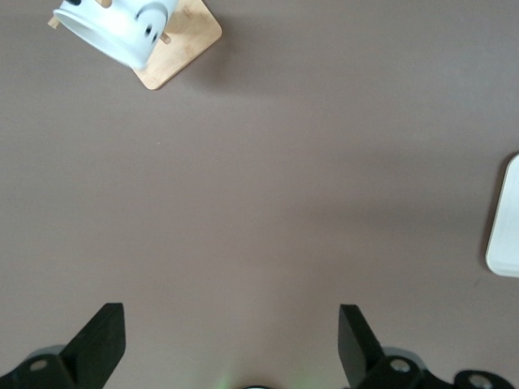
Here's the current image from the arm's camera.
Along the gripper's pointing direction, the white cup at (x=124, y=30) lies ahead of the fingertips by 7.2 in.
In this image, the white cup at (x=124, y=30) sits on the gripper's left.
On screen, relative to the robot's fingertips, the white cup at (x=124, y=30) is higher.
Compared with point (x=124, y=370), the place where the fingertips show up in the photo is higher.
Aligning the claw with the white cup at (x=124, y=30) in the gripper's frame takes 4.3 in left and 7.5 in up.
